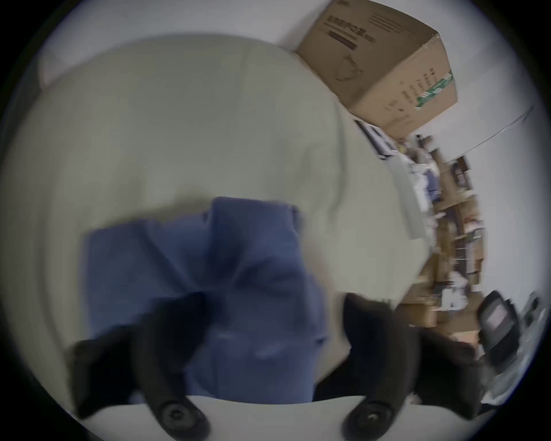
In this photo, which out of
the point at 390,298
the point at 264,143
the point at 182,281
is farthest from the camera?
the point at 390,298

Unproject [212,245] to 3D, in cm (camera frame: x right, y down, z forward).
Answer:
(-4.9, 1.9, 12.0)

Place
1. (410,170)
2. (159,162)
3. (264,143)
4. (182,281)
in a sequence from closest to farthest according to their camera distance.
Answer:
(182,281) → (159,162) → (264,143) → (410,170)

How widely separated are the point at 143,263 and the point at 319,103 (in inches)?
19.08

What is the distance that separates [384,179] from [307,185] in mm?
286

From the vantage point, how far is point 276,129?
0.243 meters

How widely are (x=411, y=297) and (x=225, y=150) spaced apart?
1.414 metres

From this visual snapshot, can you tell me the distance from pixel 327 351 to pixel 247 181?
0.828 feet

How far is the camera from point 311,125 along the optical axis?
11.44 inches

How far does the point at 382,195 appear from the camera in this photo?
0.333 meters

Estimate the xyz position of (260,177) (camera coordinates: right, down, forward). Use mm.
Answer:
(-19, -56, 201)

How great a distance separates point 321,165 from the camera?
0.259 metres

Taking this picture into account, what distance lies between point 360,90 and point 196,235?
62.9cm

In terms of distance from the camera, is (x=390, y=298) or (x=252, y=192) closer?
(x=252, y=192)

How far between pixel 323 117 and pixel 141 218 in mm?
399

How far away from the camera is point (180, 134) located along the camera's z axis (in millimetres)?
171

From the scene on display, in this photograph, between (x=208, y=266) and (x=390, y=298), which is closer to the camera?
(x=208, y=266)

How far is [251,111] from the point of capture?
235 millimetres

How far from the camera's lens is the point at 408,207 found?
1.288 ft

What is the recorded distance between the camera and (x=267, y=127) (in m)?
0.236

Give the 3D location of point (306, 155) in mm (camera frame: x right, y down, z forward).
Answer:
(49, -108, 250)

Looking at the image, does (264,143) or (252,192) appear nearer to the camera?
(252,192)

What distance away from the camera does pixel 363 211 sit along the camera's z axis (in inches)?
10.86
